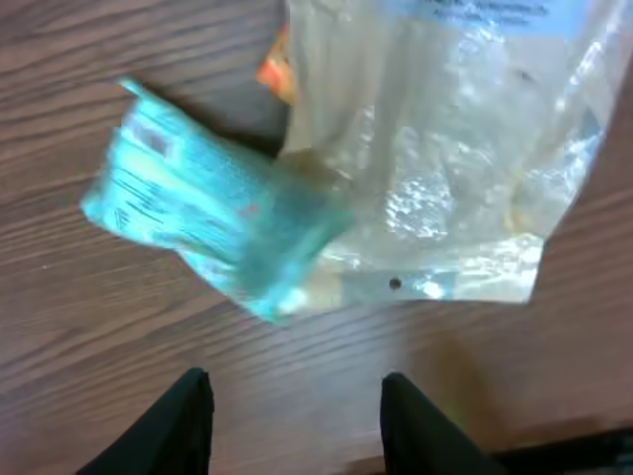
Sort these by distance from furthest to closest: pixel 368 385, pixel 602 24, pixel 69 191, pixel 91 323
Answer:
pixel 368 385 > pixel 91 323 > pixel 69 191 > pixel 602 24

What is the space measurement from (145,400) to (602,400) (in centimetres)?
33.1

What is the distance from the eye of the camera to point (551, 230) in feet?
0.796

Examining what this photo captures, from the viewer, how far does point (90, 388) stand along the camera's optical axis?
302mm

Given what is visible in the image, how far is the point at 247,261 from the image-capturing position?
0.697 feet

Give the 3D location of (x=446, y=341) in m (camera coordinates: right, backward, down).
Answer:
(0.086, -0.286, 0.069)

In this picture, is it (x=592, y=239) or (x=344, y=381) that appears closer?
(x=592, y=239)

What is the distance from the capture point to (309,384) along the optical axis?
302 millimetres

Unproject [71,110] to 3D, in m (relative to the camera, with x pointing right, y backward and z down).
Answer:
(-0.126, -0.216, -0.066)

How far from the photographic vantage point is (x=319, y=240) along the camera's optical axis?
20.4 centimetres

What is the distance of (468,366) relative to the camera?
29.5 centimetres

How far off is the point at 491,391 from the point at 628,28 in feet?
0.767

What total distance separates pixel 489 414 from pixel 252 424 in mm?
176

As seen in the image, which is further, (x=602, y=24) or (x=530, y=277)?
(x=530, y=277)

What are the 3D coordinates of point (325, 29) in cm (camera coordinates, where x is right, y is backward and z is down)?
(0.4, -18.9, -9.2)

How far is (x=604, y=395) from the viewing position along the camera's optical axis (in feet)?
1.015

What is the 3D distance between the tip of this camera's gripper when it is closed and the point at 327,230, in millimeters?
115

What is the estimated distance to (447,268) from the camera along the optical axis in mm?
238

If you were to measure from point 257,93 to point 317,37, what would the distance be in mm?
42

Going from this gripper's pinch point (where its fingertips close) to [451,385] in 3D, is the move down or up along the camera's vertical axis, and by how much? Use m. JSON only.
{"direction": "down", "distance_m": 0.070}

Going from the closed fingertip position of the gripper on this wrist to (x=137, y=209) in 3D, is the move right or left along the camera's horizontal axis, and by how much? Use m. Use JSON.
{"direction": "left", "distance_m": 0.086}

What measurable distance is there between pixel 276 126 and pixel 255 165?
0.032m

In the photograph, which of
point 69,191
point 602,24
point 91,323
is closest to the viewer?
point 602,24

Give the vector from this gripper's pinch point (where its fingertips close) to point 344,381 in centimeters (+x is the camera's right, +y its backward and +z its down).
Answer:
(2.2, -20.6, 6.7)

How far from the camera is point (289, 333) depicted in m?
0.281

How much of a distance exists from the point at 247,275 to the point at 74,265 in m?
0.120

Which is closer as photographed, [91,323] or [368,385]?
[91,323]
